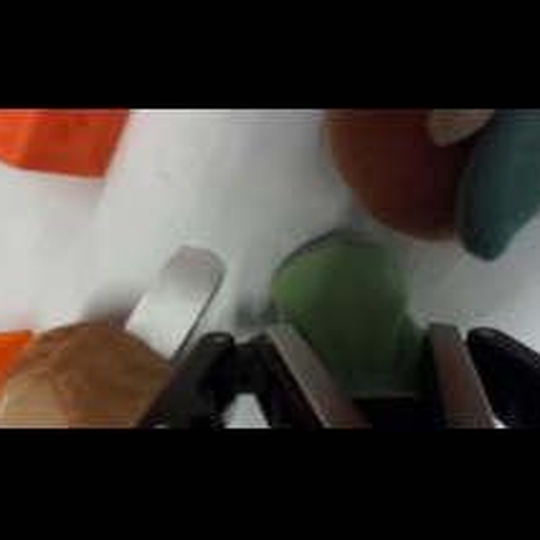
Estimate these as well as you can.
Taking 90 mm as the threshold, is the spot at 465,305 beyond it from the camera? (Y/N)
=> Y
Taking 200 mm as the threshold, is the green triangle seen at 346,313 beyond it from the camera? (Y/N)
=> N
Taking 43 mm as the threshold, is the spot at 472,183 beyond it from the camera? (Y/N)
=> Y
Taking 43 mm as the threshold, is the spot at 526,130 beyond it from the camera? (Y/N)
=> Y
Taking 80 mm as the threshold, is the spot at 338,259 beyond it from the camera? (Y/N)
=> Y
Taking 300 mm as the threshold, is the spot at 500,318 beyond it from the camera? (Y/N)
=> N
